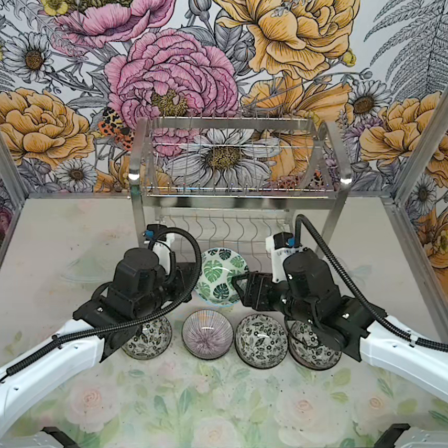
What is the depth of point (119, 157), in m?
1.166
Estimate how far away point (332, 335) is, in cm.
58.1
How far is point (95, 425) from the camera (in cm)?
81.2
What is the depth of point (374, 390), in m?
0.866
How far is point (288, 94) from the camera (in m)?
1.019
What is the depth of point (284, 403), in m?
0.845
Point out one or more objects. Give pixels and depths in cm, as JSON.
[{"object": "purple striped bowl", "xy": [207, 334], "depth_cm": 91.3}]
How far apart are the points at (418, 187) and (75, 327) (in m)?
1.086
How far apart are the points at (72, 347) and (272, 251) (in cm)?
38.7
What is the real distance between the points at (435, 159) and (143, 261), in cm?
93.1
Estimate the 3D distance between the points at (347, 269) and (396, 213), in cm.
32.1
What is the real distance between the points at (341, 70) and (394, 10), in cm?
15.7
